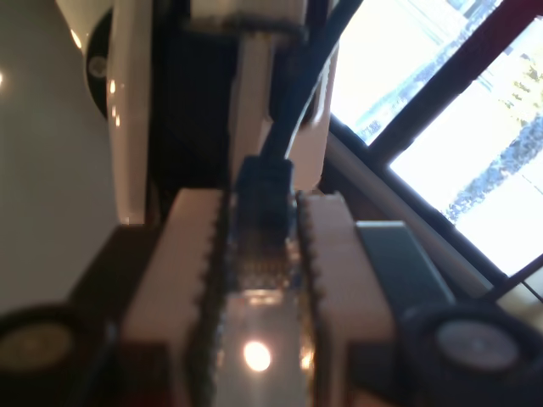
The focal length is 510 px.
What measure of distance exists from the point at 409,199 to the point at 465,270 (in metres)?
0.518

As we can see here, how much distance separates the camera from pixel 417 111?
10.350 ft

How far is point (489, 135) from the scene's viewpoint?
3079 millimetres

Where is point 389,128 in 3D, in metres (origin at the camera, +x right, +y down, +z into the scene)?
(0.735, -0.482, 3.182)

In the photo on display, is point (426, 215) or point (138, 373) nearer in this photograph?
point (138, 373)

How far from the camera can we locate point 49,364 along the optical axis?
0.069 meters

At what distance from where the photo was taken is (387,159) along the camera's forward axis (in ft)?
10.421

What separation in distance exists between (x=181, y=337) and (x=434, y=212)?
10.378 ft

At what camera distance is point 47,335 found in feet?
0.237

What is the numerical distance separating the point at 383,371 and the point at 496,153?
10.781 ft

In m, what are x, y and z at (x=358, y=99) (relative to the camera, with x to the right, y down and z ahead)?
(0.567, -0.684, 3.299)

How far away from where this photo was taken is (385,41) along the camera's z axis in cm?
331.5

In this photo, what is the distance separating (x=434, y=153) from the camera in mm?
3121

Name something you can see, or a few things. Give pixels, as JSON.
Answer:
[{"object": "clear plug", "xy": [261, 272]}]

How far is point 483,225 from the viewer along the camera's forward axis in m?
3.030

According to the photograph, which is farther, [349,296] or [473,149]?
[473,149]
